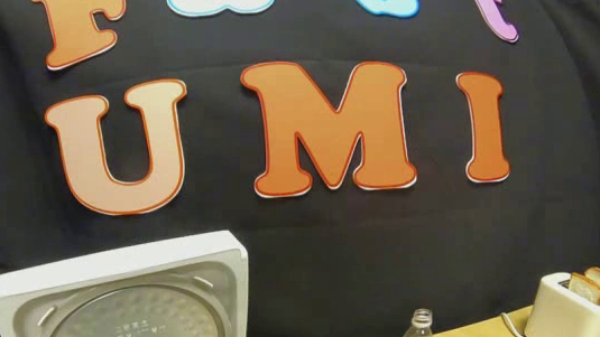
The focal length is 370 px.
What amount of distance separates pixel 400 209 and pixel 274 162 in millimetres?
296

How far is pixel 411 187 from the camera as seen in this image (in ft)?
2.510

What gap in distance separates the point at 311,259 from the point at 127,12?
0.752 meters

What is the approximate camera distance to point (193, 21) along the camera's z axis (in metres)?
0.714

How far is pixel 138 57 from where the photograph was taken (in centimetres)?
70.4

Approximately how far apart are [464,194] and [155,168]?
2.311ft

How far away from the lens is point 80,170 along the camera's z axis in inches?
27.29

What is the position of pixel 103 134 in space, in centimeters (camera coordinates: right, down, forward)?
(-41.8, -9.9, 70.1)

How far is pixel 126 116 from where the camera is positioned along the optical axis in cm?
70.7

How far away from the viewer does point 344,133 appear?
731 mm

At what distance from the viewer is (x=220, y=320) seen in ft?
1.048

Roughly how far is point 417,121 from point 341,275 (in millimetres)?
413

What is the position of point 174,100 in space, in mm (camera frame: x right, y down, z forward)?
(-248, -169, 706)

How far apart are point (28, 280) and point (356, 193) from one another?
0.630 meters

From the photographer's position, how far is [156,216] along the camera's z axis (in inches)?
27.85

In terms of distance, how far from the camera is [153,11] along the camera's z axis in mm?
709

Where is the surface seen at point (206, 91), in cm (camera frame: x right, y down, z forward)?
(-17.9, -18.5, 71.3)

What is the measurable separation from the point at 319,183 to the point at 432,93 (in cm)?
36.2
